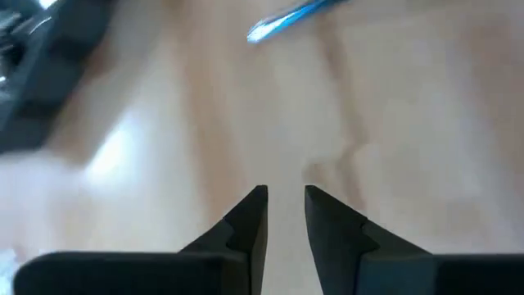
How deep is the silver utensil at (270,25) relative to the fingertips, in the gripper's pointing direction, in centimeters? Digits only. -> 11.4
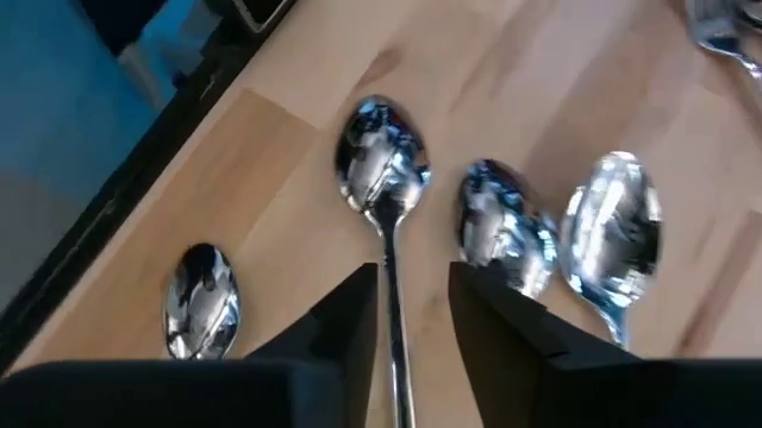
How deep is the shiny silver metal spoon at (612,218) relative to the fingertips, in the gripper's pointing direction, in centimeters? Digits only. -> 5.5
